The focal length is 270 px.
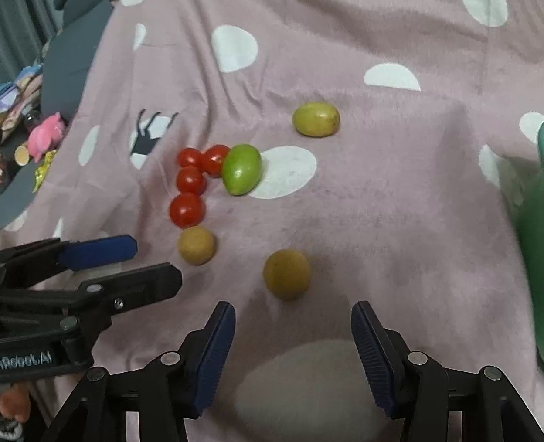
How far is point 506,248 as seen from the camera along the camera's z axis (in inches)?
3.89

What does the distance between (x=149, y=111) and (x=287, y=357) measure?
0.310 m

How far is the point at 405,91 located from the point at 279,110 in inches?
5.37

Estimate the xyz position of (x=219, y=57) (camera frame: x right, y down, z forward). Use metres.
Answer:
(-0.067, -0.200, 0.281)

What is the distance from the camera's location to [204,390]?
6.9cm

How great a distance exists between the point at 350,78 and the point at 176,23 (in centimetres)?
25.5

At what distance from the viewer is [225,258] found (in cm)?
18.1

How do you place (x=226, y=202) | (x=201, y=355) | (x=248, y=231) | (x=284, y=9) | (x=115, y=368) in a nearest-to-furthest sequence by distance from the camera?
(x=201, y=355) < (x=115, y=368) < (x=248, y=231) < (x=226, y=202) < (x=284, y=9)

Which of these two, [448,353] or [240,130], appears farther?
[240,130]

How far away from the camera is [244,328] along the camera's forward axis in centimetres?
14.1

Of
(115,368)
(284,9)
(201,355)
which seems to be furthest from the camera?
(284,9)

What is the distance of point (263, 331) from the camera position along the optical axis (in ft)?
0.454

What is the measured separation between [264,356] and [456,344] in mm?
95

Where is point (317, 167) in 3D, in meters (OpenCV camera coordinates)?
(0.038, -0.046, 0.223)

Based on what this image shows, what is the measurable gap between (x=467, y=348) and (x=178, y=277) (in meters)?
0.147

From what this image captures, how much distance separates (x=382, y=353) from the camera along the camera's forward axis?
0.073 metres

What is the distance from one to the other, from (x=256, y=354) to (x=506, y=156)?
24.1 centimetres

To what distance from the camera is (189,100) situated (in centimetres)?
28.7

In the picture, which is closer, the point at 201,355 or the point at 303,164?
the point at 201,355

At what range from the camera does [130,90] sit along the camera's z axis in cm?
29.2

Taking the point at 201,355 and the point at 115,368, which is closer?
the point at 201,355

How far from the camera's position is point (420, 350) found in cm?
10.2

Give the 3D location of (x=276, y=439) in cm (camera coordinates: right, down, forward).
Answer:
(0.0, 8.3, 7.8)
